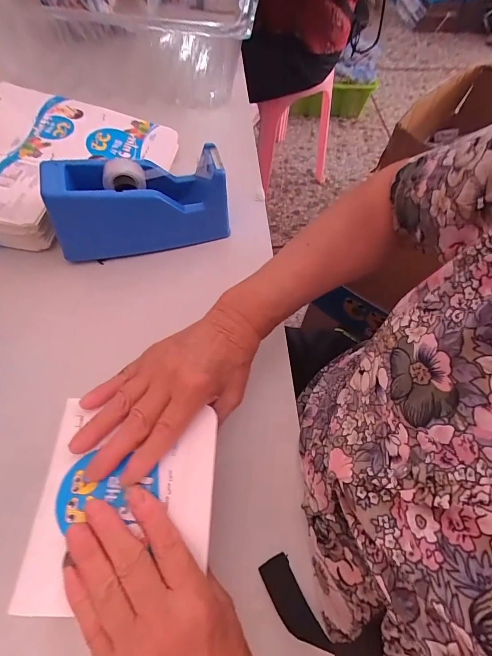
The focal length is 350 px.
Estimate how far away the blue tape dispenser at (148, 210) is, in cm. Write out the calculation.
Edge pixels: (46, 212), (227, 193)
True size ≈ 21.5 cm
Size in pixels = sqrt((227 - 46)^2 + (212 - 193)^2) = 182 px
Depth = focal length * true size / size in pixels = 350 * 21.5 / 182 = 41.3 cm
